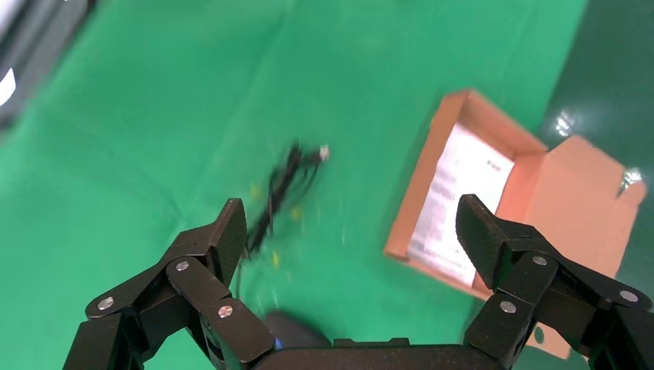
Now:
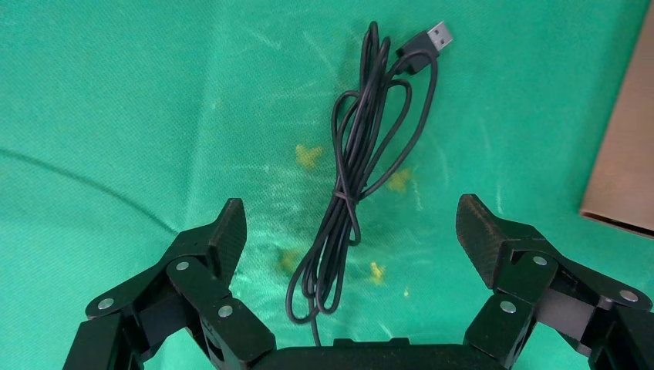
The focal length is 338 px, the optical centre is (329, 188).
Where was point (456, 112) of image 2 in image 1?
[327, 188]
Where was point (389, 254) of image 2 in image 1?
[285, 252]
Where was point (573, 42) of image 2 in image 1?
[383, 168]
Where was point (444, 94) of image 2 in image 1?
[322, 179]
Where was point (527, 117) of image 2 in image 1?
[360, 197]
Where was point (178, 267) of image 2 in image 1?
on the gripper
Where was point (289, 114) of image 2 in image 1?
[251, 172]
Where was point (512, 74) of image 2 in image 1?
[354, 176]
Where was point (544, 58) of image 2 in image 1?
[369, 172]
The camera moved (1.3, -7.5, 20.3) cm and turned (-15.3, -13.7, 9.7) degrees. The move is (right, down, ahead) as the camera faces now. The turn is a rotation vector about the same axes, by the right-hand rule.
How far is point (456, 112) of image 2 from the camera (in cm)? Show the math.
Same point in image 1: (327, 188)
Lens distortion: small
Without the rotation = (327, 188) rotated by (15.3, 13.7, -9.7) degrees = (403, 87)
Disparity in x = 403 - 456 = -53 px
Pixels from centre = 403 - 329 = 74 px
Depth = (focal length * move right - pixels from centre * move ahead) / disparity = (338 * 1.3 - 74 * 20.3) / (-53) = (439.4 - 1502.2) / (-53) = -1062.8 / (-53) = 20.1 cm
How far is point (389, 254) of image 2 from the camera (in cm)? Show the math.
Same point in image 1: (285, 252)
Lens distortion: small
Without the rotation = (285, 252) rotated by (15.3, 13.7, -9.7) degrees = (370, 160)
Disparity in y = 160 - 254 = -94 px
Pixels from centre = 160 - 188 = -28 px
Depth = (focal length * move down - pixels from centre * move ahead) / disparity = (338 * (-7.5) - (-28) * 20.3) / (-94) = (-2535 - (-568.4)) / (-94) = -1966.6 / (-94) = 20.9 cm
